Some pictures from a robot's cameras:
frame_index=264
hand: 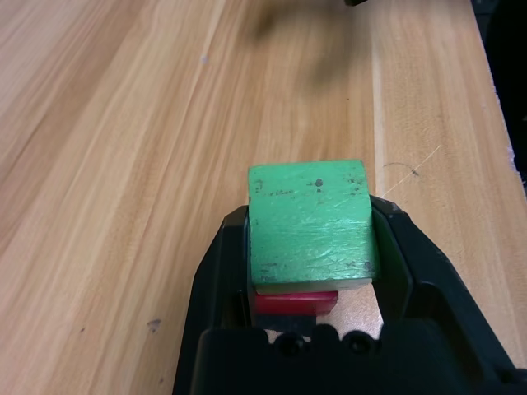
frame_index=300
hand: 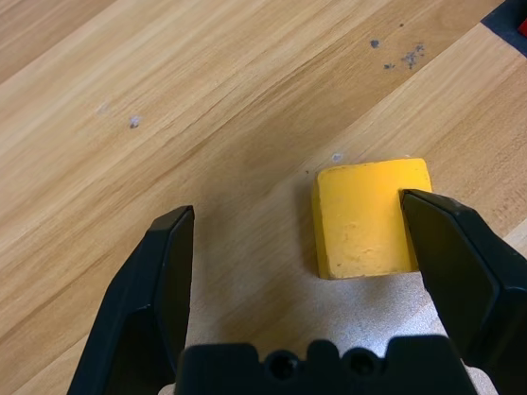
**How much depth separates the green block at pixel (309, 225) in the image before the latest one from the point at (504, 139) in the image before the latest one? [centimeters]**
11.4

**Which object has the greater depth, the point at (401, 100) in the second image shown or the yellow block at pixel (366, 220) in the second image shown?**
point at (401, 100) in the second image shown

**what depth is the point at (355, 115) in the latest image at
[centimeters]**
18.3

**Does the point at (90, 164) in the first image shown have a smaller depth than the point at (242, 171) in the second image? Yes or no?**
no

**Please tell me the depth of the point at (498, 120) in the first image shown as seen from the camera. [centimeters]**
23.6

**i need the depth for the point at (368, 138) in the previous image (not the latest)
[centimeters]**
23.2

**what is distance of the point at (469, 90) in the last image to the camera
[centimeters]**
18.1

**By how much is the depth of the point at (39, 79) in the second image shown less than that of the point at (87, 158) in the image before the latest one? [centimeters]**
3.2

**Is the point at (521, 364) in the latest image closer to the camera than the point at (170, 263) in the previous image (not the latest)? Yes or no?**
yes

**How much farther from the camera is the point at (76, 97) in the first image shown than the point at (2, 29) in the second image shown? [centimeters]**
5.3

